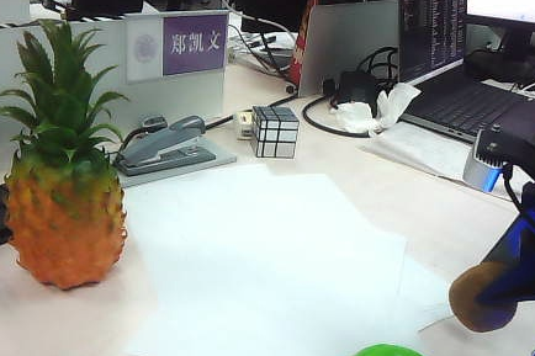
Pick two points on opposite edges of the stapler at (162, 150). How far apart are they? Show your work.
Actual span ≈ 5.0 cm
Endpoints: (157, 130), (167, 169)
Apparent span = √((167 − 157)² + (169 − 130)²) = 40 px
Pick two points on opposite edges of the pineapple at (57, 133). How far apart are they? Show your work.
Actual span ≈ 22.3 cm
Endpoints: (57, 21), (57, 286)
Apparent span = 286 − 21 = 265 px
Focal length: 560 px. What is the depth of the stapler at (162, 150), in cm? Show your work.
Distance = focal length × actual span ÷ apparent span = 560 × 5.0 ÷ 40 = 70.0 cm
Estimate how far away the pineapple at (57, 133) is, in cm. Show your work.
Distance = focal length × actual span ÷ apparent span = 560 × 22.3 ÷ 265 = 47.1 cm
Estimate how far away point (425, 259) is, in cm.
64.1
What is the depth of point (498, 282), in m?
0.457
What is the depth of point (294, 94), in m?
1.079
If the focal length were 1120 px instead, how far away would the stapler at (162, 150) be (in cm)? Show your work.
Distance = focal length × actual span ÷ apparent span = 1120 × 5.0 ÷ 40 = 140.0 cm
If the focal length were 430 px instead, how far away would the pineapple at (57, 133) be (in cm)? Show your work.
Distance = focal length × actual span ÷ apparent span = 430 × 22.3 ÷ 265 = 36.2 cm
